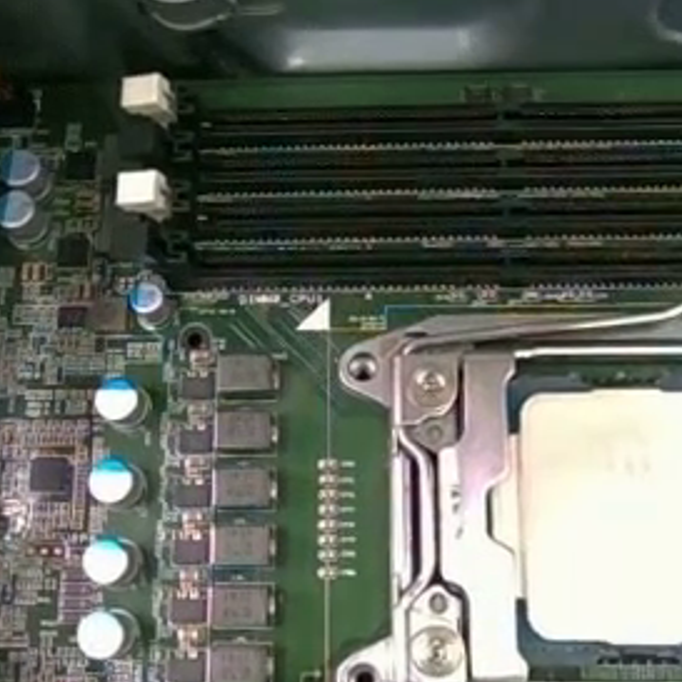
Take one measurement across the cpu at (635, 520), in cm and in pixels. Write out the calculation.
Real size ≈ 4.3 cm
Edges: (635, 388), (635, 643)
Size in pixels = 643 − 388 = 255 px
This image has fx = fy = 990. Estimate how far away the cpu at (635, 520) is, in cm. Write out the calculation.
Distance = focal length × real size ÷ size in pixels = 990 × 4.3 ÷ 255 = 16.7 cm
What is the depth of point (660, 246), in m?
0.189
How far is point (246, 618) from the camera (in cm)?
16.9
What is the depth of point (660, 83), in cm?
19.8
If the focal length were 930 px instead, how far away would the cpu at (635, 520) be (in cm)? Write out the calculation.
Distance = focal length × real size ÷ size in pixels = 930 × 4.3 ÷ 255 = 15.7 cm
